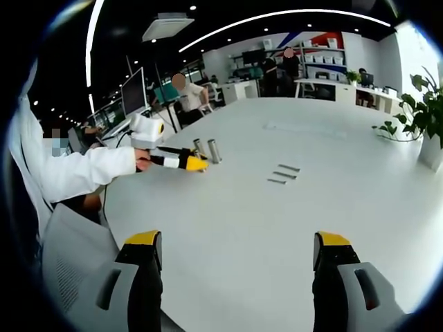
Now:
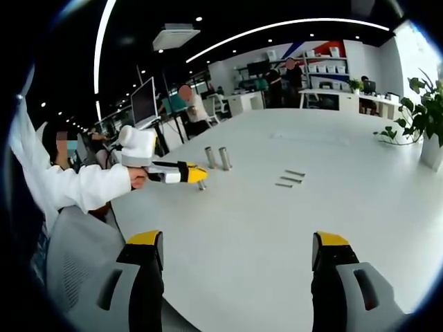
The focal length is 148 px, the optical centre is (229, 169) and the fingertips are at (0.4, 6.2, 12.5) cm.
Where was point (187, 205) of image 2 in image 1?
[179, 196]
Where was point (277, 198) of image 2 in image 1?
[271, 194]
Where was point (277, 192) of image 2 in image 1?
[271, 187]
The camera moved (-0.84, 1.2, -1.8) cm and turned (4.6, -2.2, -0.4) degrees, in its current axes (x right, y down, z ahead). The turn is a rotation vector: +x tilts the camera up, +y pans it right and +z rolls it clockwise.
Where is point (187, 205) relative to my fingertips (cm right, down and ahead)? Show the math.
In image 1: (179, 196)
Lens distortion: small
Corrected for the turn = (179, 196) rotated by (-4.6, 2.2, 0.4) degrees = (184, 208)
Shift in x = 184 - 187 = -3 px, too small to triangulate
Estimated depth: about 32.1 cm
Right of the camera: about -9.7 cm
Down from the camera: about 8.1 cm
From the fingertips = (right, down, depth) - fingertips = (-9.7, 8.1, 32.1) - (0.4, 6.2, 12.5) = (-10.1, 1.9, 19.6) cm
Between the fingers? no
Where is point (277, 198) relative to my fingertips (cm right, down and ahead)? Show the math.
In image 1: (271, 194)
Lens distortion: small
Corrected for the turn = (271, 194) rotated by (-4.6, 2.2, 0.4) degrees = (278, 207)
Shift in y = 207 - 198 = 9 px, too small to triangulate
Estimated depth: about 27.6 cm
Right of the camera: about 9.3 cm
Down from the camera: about 5.6 cm
From the fingertips = (right, down, depth) - fingertips = (9.3, 5.6, 27.6) - (0.4, 6.2, 12.5) = (8.9, -0.6, 15.1) cm
Between the fingers? no
